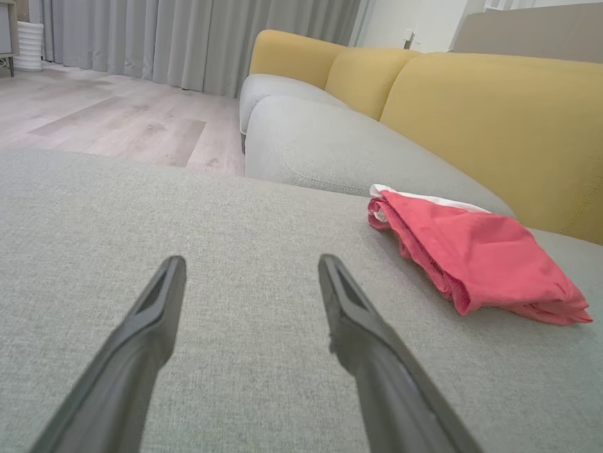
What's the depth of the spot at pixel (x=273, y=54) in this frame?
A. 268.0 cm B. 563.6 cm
A. 268.0 cm
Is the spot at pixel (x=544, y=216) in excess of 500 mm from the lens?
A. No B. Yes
B. Yes
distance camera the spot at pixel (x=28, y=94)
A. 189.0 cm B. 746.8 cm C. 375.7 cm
A. 189.0 cm
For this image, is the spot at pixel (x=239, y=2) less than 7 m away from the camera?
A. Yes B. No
A. Yes
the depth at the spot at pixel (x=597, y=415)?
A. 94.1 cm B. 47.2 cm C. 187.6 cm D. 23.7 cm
D. 23.7 cm
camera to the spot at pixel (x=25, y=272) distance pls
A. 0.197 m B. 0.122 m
A. 0.197 m
